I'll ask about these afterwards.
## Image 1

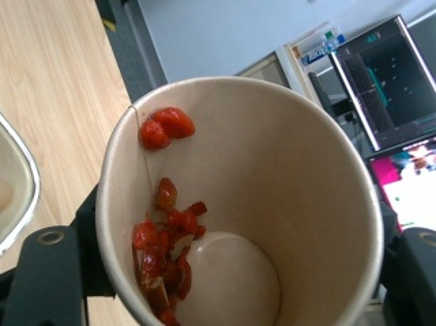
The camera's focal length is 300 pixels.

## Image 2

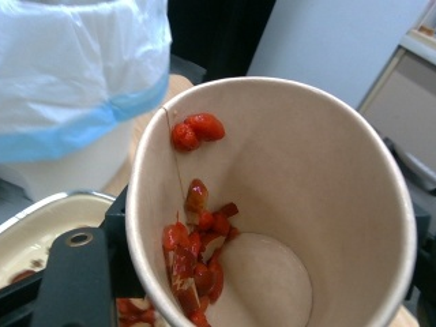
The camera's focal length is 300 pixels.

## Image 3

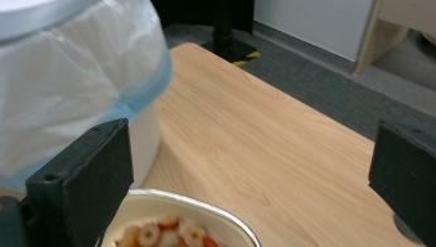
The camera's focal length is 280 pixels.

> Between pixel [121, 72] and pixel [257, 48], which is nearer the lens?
pixel [121, 72]
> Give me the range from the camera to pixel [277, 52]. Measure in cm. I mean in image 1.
140.4 centimetres
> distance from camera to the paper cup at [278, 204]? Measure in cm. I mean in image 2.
14.4 centimetres
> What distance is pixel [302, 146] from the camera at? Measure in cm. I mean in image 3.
41.5 centimetres
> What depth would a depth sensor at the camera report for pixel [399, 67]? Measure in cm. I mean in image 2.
124.5 centimetres
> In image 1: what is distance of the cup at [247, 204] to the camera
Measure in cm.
14.5 centimetres
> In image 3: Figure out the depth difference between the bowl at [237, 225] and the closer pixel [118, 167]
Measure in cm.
11.6 centimetres
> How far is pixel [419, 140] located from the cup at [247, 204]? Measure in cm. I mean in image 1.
180.7 centimetres
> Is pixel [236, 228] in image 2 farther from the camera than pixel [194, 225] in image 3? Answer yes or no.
no
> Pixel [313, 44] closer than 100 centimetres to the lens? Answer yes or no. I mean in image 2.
no
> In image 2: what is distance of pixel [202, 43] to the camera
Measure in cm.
166.2 centimetres
